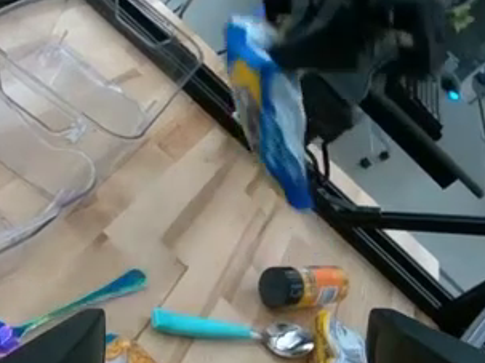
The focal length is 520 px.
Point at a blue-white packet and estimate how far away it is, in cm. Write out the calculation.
Location: (264, 88)
Endpoints: (239, 119), (304, 106)
Apparent span = √((304 - 239)² + (119 - 106)²) = 66 px
Physical span ≈ 5.0 cm
Depth = focal length · physical span / apparent span = 520 · 5.0 / 66 = 39.4 cm
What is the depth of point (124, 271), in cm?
47.8
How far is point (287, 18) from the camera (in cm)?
42.9
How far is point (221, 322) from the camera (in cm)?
51.3
